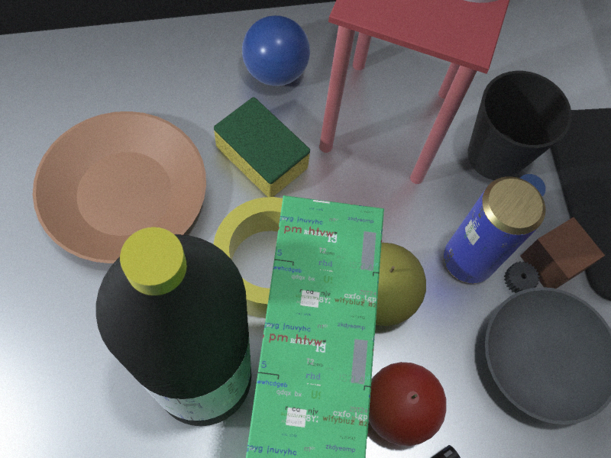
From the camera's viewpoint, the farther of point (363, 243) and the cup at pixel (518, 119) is the cup at pixel (518, 119).
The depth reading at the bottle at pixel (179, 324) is 35cm.
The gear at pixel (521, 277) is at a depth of 65cm.
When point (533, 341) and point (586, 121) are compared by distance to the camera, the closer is point (533, 341).
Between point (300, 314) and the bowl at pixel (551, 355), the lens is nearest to point (300, 314).
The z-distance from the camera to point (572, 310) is 63cm.
